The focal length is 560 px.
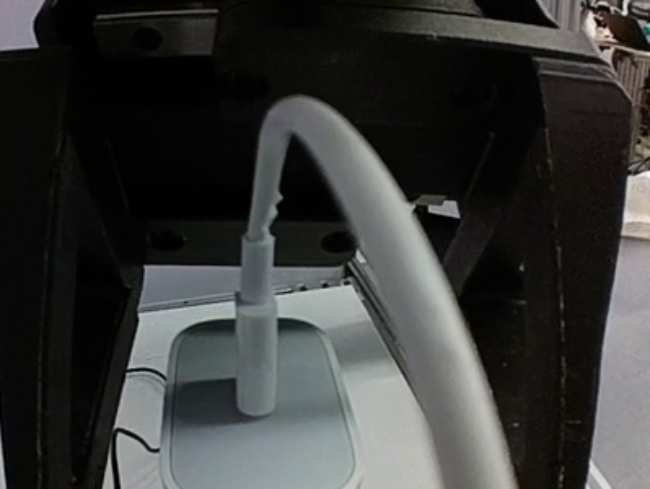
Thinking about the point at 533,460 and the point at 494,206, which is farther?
the point at 494,206

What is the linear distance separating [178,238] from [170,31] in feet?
0.164

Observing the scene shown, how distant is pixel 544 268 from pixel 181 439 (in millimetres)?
58

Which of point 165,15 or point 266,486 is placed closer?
point 266,486

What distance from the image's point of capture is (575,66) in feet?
0.273

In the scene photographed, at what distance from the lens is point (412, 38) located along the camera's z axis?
0.084 meters

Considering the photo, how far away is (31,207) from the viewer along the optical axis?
2.81 inches

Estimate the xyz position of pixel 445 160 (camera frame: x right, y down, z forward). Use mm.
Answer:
(24, -16, 107)

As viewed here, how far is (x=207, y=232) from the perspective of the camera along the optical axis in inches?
4.79

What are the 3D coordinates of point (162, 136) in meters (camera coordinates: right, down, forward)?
(-0.033, -0.022, 0.108)

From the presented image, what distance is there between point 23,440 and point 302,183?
77 mm

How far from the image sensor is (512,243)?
10.0 cm

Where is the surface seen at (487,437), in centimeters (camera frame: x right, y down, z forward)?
(1.4, 1.6, 4.5)

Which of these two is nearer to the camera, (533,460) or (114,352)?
(533,460)

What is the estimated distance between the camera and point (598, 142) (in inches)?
3.15

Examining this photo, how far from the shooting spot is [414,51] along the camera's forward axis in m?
0.085

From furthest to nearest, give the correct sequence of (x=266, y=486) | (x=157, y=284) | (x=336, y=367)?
(x=157, y=284)
(x=336, y=367)
(x=266, y=486)

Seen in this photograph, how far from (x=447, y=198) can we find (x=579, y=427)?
5.7 centimetres

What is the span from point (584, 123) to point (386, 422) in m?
0.444

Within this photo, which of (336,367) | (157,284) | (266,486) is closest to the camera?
(266,486)

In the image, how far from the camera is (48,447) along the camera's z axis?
6.6 cm

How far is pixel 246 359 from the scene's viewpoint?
0.074m
